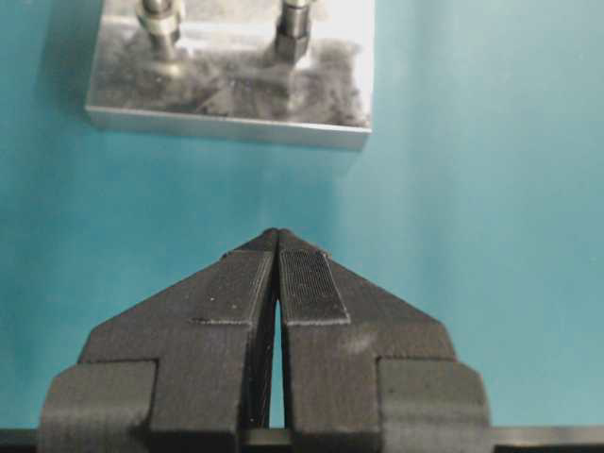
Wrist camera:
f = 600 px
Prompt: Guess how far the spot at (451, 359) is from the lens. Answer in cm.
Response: Around 8.0 cm.

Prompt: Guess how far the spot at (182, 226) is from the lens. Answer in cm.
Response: Around 31.3 cm.

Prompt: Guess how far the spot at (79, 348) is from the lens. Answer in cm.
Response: Around 29.1 cm.

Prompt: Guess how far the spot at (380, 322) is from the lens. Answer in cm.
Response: Around 8.7 cm.

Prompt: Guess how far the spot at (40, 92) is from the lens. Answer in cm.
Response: Around 33.2 cm.

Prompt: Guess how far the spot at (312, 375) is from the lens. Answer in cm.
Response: Around 7.8 cm.

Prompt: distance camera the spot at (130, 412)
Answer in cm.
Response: Depth: 7.3 cm.

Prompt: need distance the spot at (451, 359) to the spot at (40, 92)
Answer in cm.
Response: I'd say 31.3 cm.

